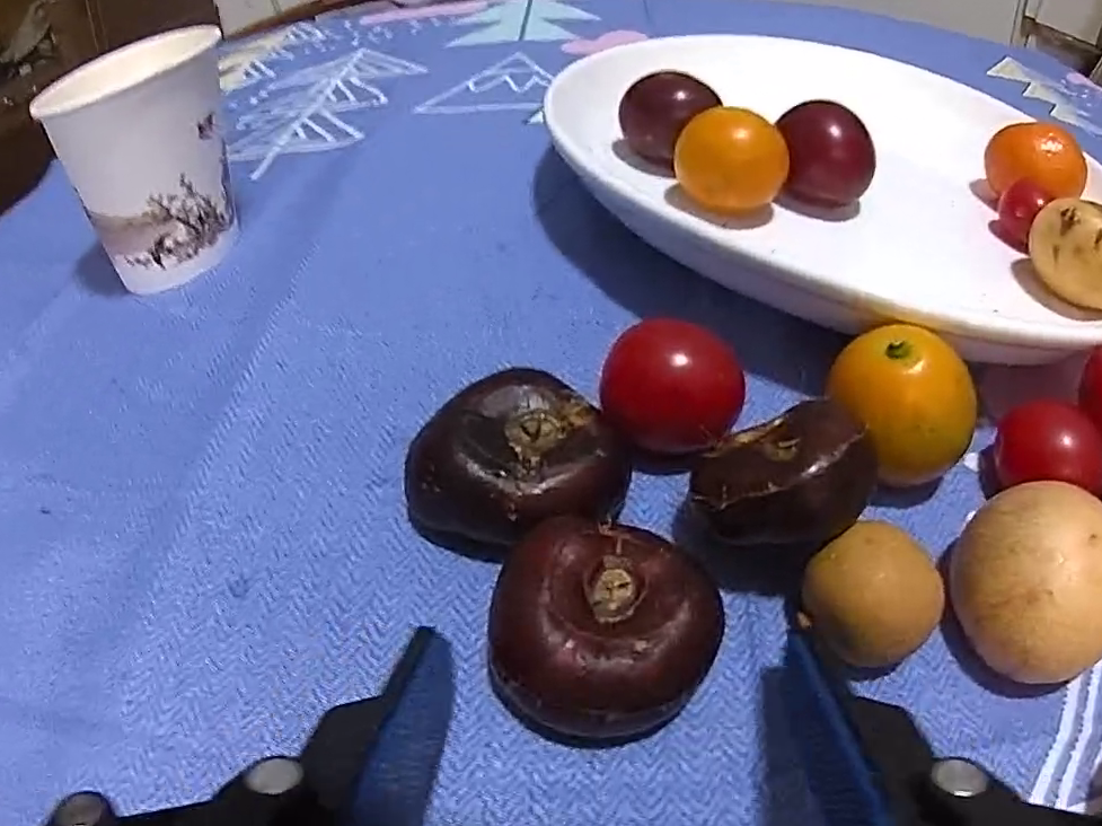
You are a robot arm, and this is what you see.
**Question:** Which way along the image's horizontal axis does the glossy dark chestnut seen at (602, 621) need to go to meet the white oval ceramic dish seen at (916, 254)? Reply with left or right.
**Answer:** right

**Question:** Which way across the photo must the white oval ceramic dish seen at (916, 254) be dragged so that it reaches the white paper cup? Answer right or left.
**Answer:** left

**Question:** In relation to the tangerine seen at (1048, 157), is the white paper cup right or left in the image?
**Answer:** left

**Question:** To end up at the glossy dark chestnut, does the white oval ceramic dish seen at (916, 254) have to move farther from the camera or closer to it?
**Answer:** closer

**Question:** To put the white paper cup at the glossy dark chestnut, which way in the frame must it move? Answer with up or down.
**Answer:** down

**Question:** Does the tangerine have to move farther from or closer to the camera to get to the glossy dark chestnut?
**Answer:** closer

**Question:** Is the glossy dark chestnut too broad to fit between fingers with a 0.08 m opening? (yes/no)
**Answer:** no

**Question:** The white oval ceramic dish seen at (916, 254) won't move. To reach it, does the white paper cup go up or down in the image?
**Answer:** down

